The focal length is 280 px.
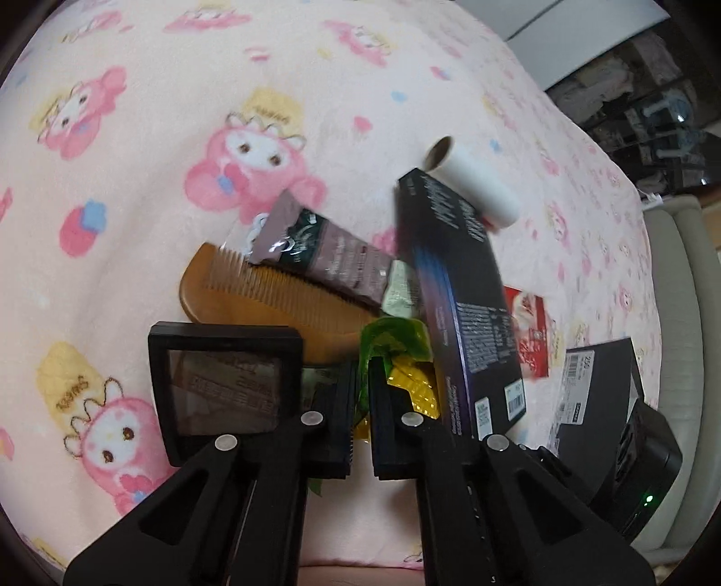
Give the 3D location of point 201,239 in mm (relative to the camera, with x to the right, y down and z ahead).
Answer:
(-78, -27, 119)

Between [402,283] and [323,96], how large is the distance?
0.145 metres

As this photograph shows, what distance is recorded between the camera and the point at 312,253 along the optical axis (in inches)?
5.51

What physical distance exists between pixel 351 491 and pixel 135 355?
0.150m

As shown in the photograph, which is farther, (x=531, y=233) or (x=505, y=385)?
(x=531, y=233)

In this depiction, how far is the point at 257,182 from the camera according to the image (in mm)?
136

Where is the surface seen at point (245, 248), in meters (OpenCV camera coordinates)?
(-0.057, -0.023, 0.131)

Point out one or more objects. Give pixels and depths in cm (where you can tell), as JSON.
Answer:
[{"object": "brown tube", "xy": [324, 252], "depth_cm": 14.4}, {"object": "black shoebox", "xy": [599, 392]}, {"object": "black framed square box", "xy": [225, 387]}, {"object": "wooden comb", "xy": [252, 293], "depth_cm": 13.0}]

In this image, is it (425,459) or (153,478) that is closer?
(425,459)

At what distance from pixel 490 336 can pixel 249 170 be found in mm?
177

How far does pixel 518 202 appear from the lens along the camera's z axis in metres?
0.220

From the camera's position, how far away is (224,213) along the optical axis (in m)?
0.126

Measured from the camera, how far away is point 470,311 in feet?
0.504

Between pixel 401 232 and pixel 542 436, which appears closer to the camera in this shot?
pixel 401 232

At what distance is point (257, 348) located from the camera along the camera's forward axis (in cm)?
10.4

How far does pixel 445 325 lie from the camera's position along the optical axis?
14.3cm

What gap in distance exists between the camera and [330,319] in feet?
0.499

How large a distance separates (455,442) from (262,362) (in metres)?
0.082
